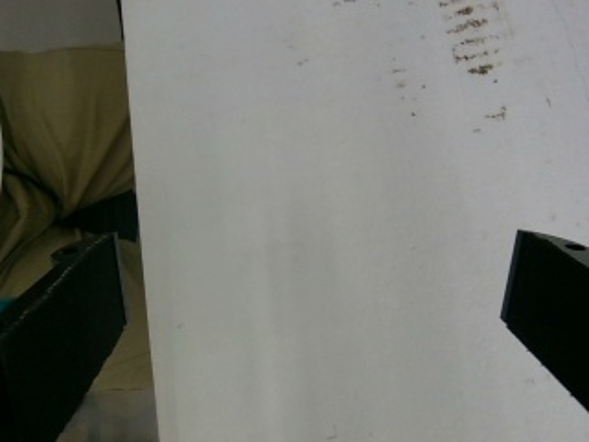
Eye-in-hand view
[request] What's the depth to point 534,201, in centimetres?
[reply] 25.6 centimetres
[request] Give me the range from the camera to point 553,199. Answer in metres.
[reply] 0.256 metres
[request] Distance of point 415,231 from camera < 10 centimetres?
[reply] nope
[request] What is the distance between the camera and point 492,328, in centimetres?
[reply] 24.0 centimetres
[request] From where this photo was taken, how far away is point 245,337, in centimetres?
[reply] 23.8 centimetres
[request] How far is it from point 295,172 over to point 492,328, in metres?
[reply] 0.150 metres
